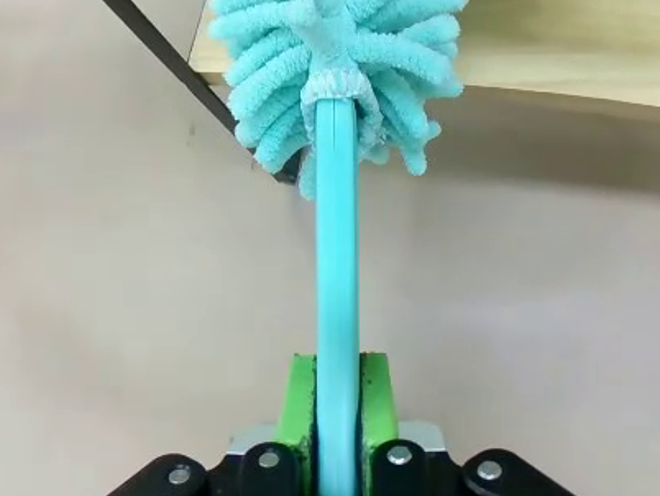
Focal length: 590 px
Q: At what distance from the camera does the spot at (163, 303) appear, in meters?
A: Depth: 0.418 m.
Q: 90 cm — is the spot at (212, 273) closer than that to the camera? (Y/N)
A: Y
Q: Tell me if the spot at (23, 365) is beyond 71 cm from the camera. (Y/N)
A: N
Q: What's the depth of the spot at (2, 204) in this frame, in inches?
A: Looks like 18.5 in.
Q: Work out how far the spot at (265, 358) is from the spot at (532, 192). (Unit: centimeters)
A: My estimate is 21.1 cm.
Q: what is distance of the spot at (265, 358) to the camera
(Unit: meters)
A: Somewhere near 0.395 m.
